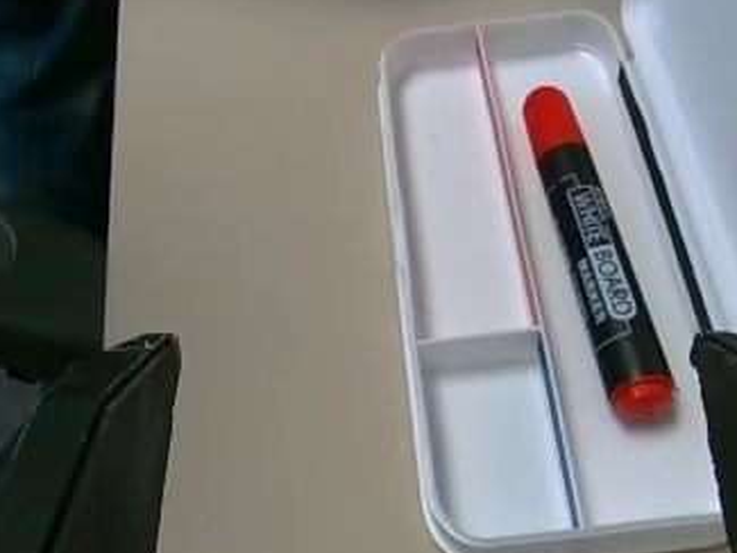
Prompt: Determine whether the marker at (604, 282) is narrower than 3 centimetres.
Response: Yes.

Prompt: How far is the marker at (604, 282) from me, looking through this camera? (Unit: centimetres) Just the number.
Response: 25.7

